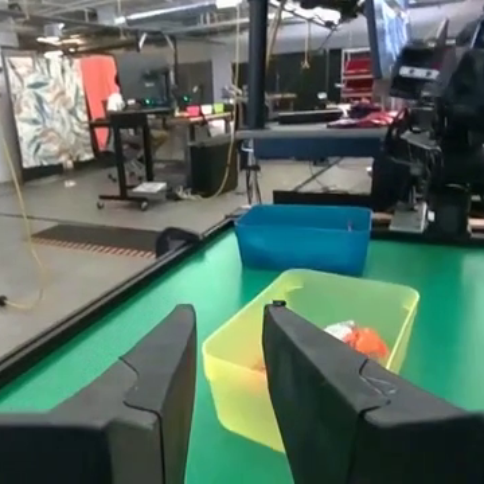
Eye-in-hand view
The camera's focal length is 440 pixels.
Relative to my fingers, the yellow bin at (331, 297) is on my right.
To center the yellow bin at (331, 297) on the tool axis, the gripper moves 12.9 centimetres to the right and 14.1 centimetres down.
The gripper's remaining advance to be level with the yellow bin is 29.4 centimetres.
